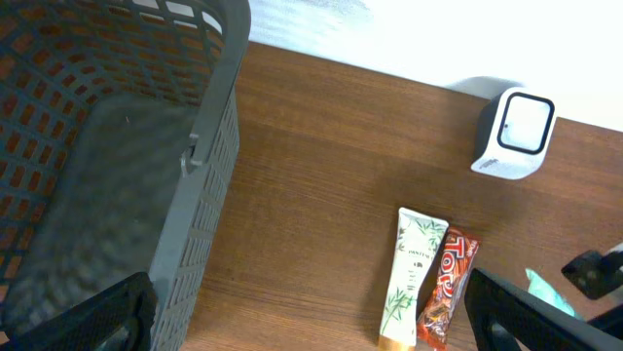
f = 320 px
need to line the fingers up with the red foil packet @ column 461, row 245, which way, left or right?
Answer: It's right for the red foil packet @ column 461, row 245.
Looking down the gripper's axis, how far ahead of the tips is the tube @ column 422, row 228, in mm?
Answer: Around 332 mm forward.
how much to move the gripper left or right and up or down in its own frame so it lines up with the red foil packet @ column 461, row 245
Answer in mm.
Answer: It's 223 mm to the right and 228 mm down in the gripper's frame.
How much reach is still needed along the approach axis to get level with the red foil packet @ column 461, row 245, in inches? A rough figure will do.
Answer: The red foil packet @ column 461, row 245 is 12 in ahead.
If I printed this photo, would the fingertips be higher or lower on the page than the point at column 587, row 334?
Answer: In the photo, the fingertips appear higher than the point at column 587, row 334.
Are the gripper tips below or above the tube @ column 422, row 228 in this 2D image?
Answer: The gripper tips appear below the tube @ column 422, row 228 in the 2D image.
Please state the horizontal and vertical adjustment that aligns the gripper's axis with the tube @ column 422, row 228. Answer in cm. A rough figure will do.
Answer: Aligning the claw with the tube @ column 422, row 228 in the tool frame takes 17 cm to the right and 21 cm down.
